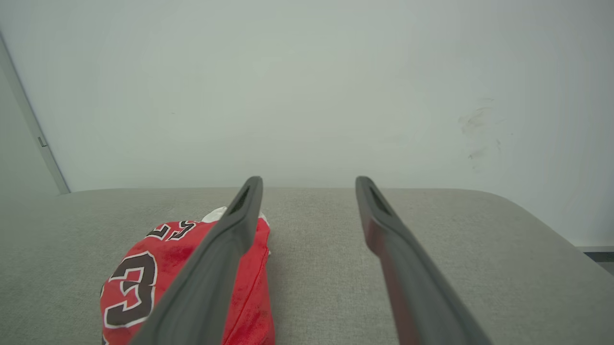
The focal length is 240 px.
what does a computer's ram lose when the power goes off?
the data stored in it
What depth does the camera see pixel [560, 122] at? (Unit: millimetres)
570mm
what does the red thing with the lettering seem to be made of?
it looks like it's made of soft fabric.
Give the depth of the garment at [159, 268] relative to the camera. (Unit: millimetres)
227mm
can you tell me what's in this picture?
a gripper's two grey fingers reach over a grey surface where a red piece of cloth with black and white markings is lying, with a pale wall behind it.
